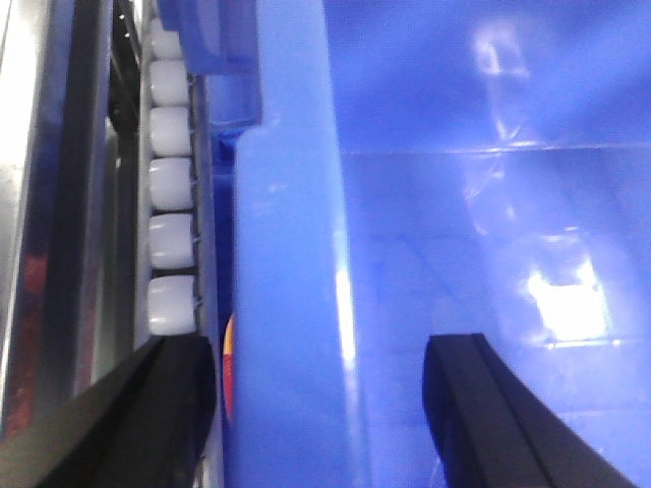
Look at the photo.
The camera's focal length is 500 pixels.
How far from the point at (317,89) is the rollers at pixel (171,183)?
18.7 cm

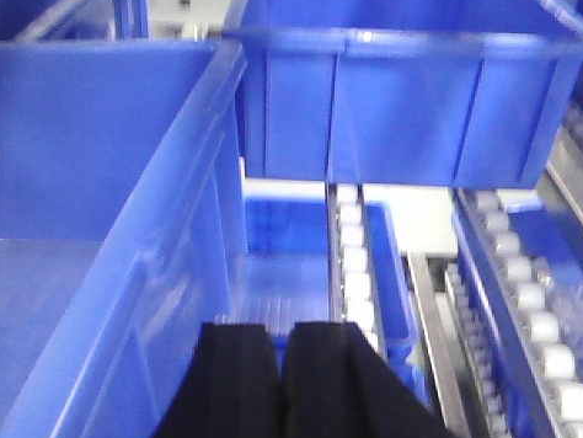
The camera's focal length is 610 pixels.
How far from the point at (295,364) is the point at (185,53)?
33.9 cm

